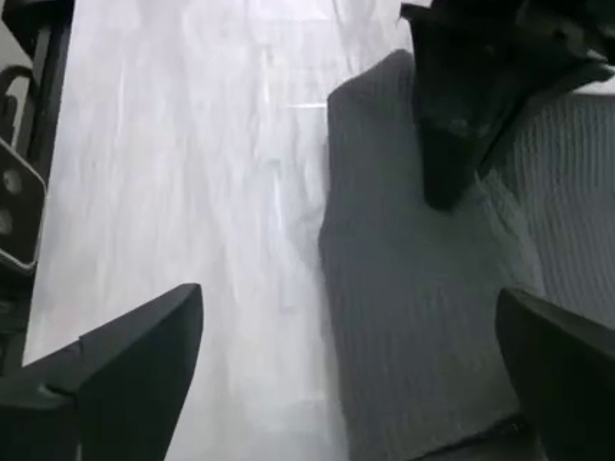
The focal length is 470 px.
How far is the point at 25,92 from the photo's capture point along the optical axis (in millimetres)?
240

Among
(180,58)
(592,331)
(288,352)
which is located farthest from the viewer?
(180,58)

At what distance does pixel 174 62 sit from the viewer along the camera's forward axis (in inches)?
9.52

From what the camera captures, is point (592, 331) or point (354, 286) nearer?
point (592, 331)

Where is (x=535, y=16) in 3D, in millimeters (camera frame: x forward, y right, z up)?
(153, 76, 72)

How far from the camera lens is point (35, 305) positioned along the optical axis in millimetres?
179

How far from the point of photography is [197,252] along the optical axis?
194 millimetres

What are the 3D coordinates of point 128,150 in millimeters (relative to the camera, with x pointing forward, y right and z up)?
(215, -83, 37)

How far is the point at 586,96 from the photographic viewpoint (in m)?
0.225

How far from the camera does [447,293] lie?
0.595 ft

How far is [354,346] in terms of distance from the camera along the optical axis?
6.92 inches

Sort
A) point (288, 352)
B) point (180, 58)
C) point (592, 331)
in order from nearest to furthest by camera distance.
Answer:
point (592, 331) → point (288, 352) → point (180, 58)

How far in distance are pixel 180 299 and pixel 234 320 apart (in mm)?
92

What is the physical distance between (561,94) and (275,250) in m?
0.129

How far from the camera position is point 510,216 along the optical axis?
0.649 feet

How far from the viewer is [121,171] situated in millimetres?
209

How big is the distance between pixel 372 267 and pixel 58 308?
124 mm

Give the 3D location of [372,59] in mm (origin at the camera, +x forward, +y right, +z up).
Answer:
(252, 36, 93)

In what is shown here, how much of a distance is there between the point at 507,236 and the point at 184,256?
13.4 cm

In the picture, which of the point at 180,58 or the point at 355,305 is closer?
the point at 355,305

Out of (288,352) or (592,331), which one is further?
(288,352)

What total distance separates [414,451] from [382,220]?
0.293ft

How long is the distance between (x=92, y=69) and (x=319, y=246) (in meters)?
0.150
